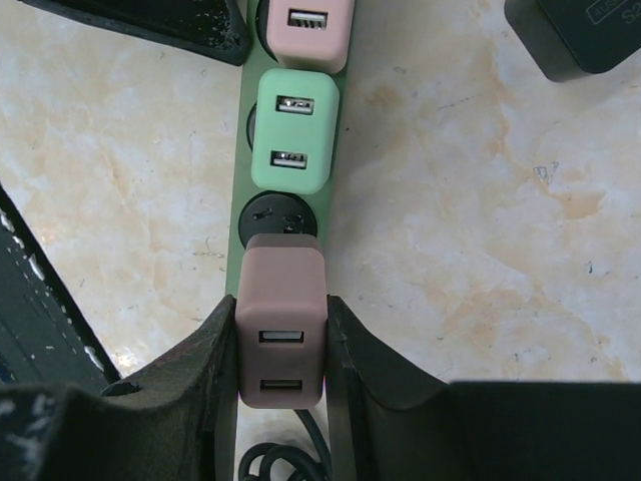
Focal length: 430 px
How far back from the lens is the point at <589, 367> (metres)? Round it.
0.24 metres
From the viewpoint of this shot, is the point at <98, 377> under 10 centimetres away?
nope
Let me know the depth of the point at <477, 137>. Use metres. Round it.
0.22 metres
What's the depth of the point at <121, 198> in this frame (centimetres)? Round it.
23 centimetres
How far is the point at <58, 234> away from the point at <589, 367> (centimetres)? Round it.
31 centimetres
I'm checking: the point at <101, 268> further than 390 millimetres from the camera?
nope
